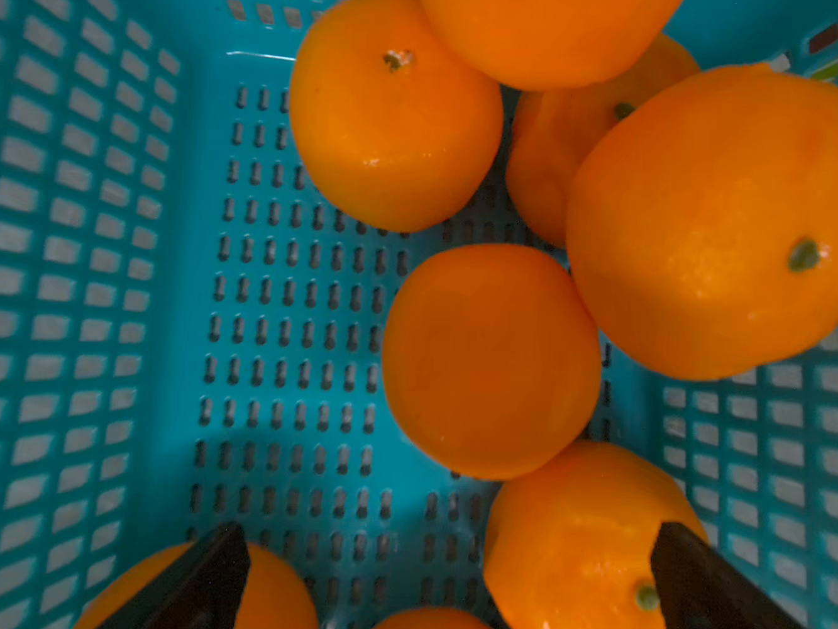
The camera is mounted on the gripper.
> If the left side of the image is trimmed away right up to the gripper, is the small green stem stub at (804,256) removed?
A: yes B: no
B
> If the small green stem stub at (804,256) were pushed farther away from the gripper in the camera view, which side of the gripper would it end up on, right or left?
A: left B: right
B
